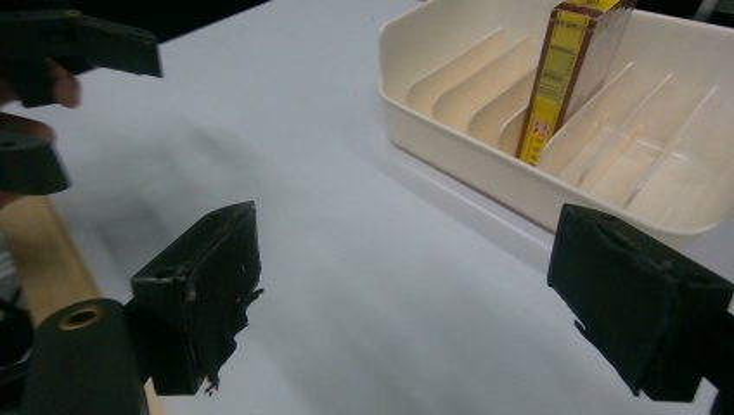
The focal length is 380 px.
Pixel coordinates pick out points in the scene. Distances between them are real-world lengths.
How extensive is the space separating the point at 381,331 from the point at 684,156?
0.839 ft

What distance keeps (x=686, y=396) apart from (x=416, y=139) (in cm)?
24.0

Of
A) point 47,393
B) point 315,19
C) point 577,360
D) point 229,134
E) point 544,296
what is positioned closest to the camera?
point 47,393

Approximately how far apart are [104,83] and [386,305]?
448mm

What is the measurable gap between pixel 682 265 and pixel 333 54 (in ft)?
1.448

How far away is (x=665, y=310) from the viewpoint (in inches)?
2.43

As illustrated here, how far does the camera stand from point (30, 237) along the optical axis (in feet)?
0.954

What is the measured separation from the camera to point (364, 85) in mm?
397

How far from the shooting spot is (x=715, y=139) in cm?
25.5

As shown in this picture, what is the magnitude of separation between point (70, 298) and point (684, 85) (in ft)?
1.442

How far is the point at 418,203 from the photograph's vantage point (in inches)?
10.99

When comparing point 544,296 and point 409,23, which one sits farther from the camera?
point 409,23

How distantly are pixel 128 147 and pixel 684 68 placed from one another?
0.456 m

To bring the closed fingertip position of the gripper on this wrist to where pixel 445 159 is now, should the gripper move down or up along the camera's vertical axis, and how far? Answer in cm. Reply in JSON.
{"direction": "up", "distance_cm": 4.1}

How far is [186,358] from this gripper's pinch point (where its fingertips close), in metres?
0.066

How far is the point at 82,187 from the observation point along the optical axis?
12.79 inches

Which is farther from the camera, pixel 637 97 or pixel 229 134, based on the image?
pixel 229 134

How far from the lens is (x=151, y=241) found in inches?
10.90

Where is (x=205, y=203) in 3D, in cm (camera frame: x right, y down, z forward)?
(-12.8, -0.3, 29.9)

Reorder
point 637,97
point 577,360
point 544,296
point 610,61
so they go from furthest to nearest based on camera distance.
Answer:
point 637,97
point 610,61
point 544,296
point 577,360

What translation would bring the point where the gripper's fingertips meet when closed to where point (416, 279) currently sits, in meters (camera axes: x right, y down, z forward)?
(0.023, 0.039, 0.125)

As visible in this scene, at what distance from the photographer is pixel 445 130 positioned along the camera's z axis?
0.829 feet

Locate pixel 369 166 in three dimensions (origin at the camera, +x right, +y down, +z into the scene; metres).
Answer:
(0.003, -0.033, 0.311)

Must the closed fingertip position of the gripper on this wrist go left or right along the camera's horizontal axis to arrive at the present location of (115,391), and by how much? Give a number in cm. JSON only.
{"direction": "left", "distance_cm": 4.0}

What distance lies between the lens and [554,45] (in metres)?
0.203

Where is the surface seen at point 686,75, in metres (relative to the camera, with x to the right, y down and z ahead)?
(0.216, -0.089, 0.252)
